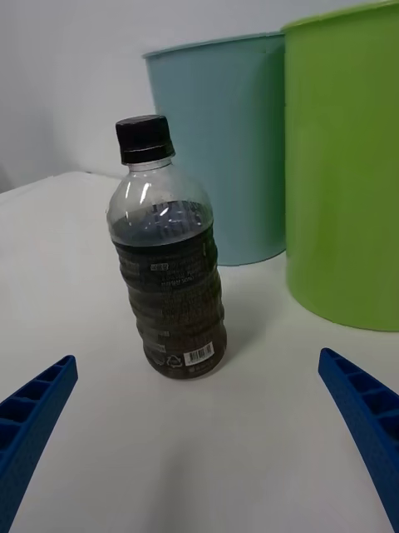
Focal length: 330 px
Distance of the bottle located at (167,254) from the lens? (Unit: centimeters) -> It's 19.1 cm away.
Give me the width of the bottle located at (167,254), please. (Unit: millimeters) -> 62 mm wide.
